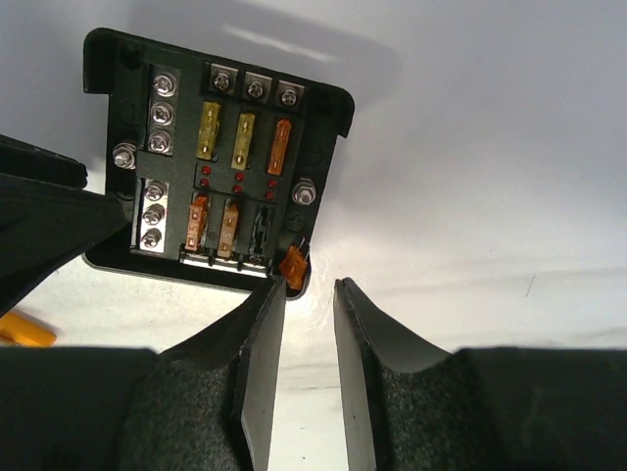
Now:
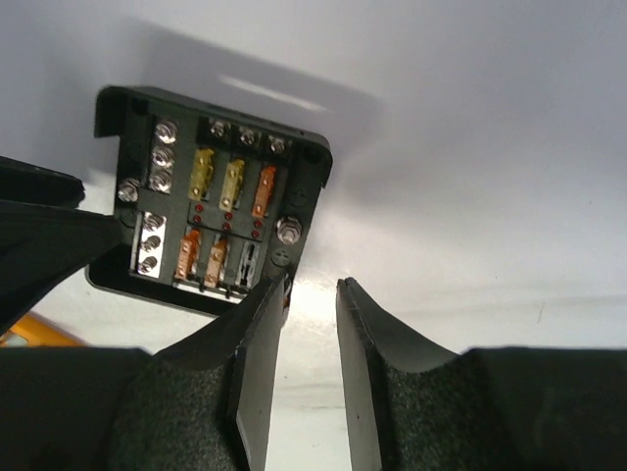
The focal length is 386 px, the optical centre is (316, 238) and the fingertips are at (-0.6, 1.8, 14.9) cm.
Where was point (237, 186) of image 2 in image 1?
[249, 143]
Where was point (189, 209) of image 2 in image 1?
[195, 172]
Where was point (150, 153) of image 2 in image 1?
[148, 110]
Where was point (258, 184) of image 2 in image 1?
[273, 139]
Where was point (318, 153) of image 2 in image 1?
[332, 104]
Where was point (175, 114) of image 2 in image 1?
[176, 62]
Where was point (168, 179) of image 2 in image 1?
[170, 139]
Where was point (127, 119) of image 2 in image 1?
[117, 74]
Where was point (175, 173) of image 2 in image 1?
[178, 131]
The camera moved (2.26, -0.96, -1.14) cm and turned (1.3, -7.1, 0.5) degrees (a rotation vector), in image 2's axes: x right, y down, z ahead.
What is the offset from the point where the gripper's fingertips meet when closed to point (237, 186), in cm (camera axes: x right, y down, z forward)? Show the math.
Match in image 1: (249, 143)
Lens distortion: small
Corrected for the turn = (249, 143) rotated by (-1.3, 7.1, -0.5) degrees = (297, 154)
Parallax in x = 297 - 237 = 60 px
Pixels from centre = 297 - 316 = -19 px
Depth = (focal length * move right - pixels from centre * move ahead) / parallax = (386 * 2.26 - (-19) * (-1.14)) / 60 = (872.36 - 21.66) / 60 = 850.7 / 60 = 14.2 cm
Right of the camera = (x - centre x) * depth / focal length = (237 - 316) * 14.2 / 386 = -2.9 cm
Down from the camera = (y - centre y) * depth / focal length = (186 - 238) * 14.2 / 386 = -1.9 cm
From the fingertips = (right, down, depth) - fingertips = (-2.9, -1.9, 14.2) - (-0.6, 1.8, 14.9) = (-2.3, -3.7, -0.7) cm
Between the fingers? no
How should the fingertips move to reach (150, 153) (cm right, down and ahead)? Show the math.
Match in image 1: (148, 110)
Lens distortion: small
Corrected for the turn = (148, 110) rotated by (-1.3, 7.1, -0.5) degrees = (202, 126)
Parallax in x = 202 - 150 = 52 px
Pixels from centre = 202 - 316 = -114 px
Depth = (focal length * move right - pixels from centre * move ahead) / parallax = (386 * 2.26 - (-114) * (-1.14)) / 52 = (872.36 - 129.96) / 52 = 742.4 / 52 = 14.3 cm
Right of the camera = (x - centre x) * depth / focal length = (150 - 316) * 14.3 / 386 = -6.1 cm
Down from the camera = (y - centre y) * depth / focal length = (153 - 238) * 14.3 / 386 = -3.1 cm
From the fingertips = (right, down, depth) - fingertips = (-6.1, -3.1, 14.3) - (-0.6, 1.8, 14.9) = (-5.5, -4.9, -0.6) cm
Between the fingers? no
